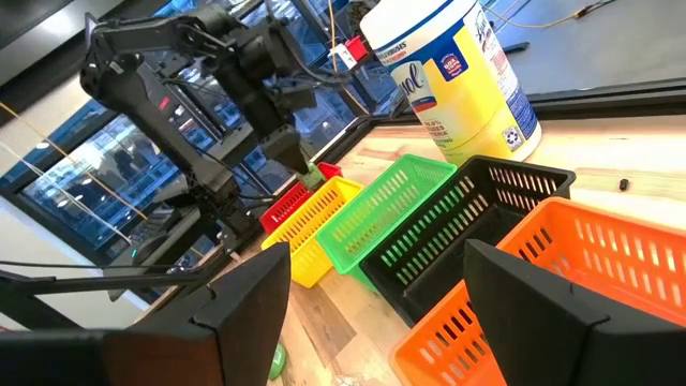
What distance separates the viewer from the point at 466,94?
0.333 m

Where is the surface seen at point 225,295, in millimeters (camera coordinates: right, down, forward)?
(-25, 20, 69)

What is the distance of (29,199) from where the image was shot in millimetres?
3103

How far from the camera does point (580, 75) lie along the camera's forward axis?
6.795 feet

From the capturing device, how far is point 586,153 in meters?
0.324

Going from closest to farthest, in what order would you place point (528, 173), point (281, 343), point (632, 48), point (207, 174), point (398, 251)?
point (528, 173) → point (398, 251) → point (281, 343) → point (207, 174) → point (632, 48)

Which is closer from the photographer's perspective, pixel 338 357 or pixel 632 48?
pixel 338 357

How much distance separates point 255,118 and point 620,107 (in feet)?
1.437

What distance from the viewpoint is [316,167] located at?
23.64 inches

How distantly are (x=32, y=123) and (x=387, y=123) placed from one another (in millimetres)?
3613

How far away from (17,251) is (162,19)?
134.47 inches

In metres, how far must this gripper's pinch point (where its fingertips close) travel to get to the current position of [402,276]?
0.231

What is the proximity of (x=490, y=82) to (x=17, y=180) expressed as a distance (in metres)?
4.100

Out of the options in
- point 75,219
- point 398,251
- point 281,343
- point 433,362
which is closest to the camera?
point 433,362

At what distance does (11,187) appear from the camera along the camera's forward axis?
303.0 cm

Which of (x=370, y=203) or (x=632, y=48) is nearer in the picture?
(x=370, y=203)

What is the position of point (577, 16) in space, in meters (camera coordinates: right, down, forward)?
(1.766, -1.391, 2.681)

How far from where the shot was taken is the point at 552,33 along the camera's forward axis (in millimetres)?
2767

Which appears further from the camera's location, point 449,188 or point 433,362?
point 449,188

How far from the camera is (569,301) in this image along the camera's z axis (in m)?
0.066

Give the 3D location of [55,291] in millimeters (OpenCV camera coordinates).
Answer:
(-533, 174, 619)

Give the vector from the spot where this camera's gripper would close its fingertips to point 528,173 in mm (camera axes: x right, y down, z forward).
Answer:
(133, -36, 170)

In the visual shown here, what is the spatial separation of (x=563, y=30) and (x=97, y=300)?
3996 millimetres

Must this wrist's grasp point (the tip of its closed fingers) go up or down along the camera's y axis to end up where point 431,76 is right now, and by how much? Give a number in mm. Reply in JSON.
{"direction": "up", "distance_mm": 131}

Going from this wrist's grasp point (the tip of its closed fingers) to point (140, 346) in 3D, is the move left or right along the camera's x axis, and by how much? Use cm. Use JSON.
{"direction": "left", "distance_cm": 3.5}

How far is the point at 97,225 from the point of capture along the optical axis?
10.960 feet

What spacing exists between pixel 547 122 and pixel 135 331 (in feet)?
1.459
